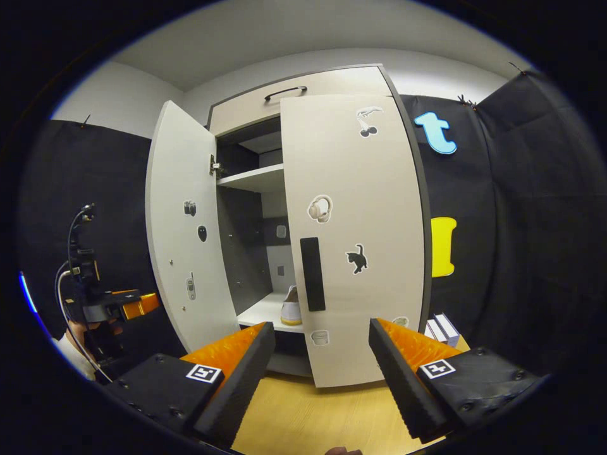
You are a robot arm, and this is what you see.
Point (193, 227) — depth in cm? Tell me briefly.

The range from the camera to point (193, 227) is 42.4cm.

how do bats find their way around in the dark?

many bats use echolocation, making sounds and listening for the echoes.

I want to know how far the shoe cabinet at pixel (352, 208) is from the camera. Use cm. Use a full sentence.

From the look of it, the shoe cabinet at pixel (352, 208) is 37.7cm from the camera.

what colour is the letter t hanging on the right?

light blue

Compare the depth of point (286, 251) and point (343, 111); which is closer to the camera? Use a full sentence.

In the depth comparison of point (286, 251) and point (343, 111), the closer one is point (343, 111).

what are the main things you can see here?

cabinet, stickers, dark curtains, gripper fingers, big letter shapes

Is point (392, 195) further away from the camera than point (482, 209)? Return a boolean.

false

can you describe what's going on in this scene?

a pale cabinet stands against a wall with dark curtains on both sides, and one of its doors is swung open to show the shelves inside. stickers are stuck on the doors, and a gripper with orange and black fingers reaches in from the bottom. another device with an orange part is visible on the left.

